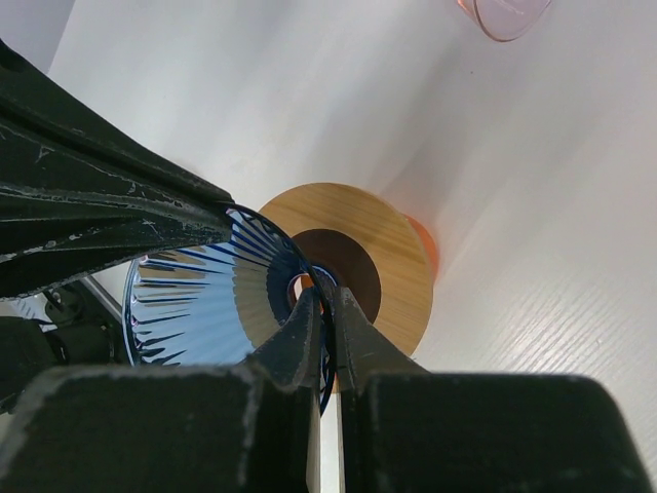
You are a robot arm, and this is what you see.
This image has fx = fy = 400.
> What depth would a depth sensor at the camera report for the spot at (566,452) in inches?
1.1
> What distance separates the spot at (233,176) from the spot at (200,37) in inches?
5.8
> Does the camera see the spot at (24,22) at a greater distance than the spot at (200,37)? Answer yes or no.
yes
